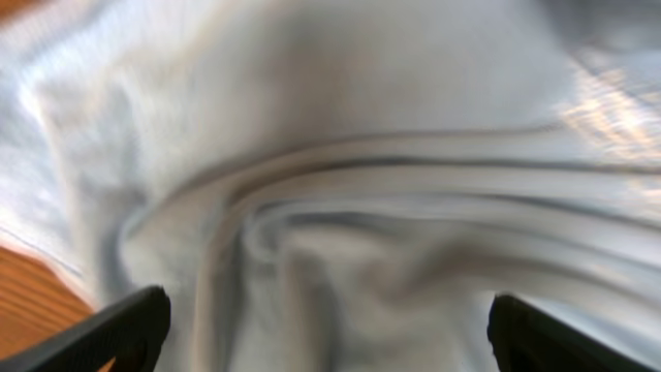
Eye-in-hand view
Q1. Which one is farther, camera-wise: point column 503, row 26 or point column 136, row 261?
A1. point column 136, row 261

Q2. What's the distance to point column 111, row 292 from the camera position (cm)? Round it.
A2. 16 centimetres

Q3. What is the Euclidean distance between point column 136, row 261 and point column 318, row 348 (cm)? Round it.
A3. 9 centimetres

